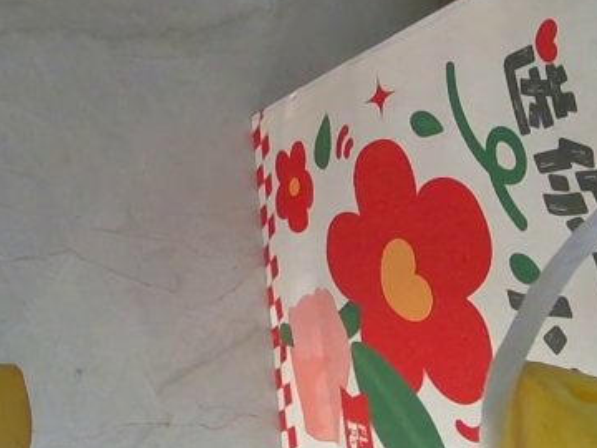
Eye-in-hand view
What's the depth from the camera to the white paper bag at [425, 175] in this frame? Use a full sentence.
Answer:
The distance from the camera to the white paper bag is 24.3 cm.
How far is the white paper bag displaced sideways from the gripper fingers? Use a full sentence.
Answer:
The left/right gap between the gripper fingers and the white paper bag measures 6.4 cm to the right.
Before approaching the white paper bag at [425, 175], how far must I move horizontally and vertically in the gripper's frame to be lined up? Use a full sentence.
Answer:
The sideways and vertical offset from the gripper's axis to the white paper bag at [425, 175] is 6.4 cm to the right and 4.2 cm down.
